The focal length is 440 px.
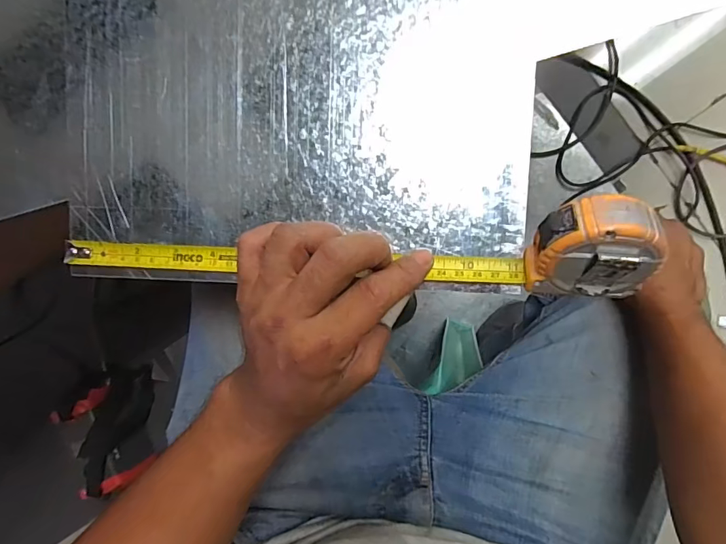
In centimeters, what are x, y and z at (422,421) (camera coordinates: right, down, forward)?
(5.7, 14.4, 42.0)

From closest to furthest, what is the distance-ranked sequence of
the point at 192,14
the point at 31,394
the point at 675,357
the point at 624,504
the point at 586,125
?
1. the point at 192,14
2. the point at 675,357
3. the point at 624,504
4. the point at 586,125
5. the point at 31,394

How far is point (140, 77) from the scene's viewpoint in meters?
0.270

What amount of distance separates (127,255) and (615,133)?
35.83 inches

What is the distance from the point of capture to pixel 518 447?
1.318 feet

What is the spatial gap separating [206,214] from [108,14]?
0.456 feet

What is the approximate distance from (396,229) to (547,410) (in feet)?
0.891

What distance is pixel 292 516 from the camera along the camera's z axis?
1.266 ft

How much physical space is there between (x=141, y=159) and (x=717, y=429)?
1.369 ft

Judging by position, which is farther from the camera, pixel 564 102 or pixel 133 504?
pixel 564 102

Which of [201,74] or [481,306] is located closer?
[201,74]

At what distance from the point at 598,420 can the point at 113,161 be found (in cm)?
44.4

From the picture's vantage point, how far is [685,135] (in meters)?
0.833

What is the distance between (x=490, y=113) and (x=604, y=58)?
80.0 cm

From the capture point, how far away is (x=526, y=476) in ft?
1.296

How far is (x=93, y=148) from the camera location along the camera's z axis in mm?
279

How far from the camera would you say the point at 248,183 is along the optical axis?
0.266 m

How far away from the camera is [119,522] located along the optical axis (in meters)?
0.285

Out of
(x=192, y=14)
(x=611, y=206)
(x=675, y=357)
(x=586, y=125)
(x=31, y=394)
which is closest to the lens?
(x=611, y=206)

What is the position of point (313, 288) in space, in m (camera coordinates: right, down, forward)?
(-0.024, 0.008, 0.213)

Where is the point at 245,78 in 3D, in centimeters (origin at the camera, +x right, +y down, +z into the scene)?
(-7.0, -11.6, 26.2)

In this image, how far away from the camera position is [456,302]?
36.10 inches

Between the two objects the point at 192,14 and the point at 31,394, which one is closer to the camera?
the point at 192,14
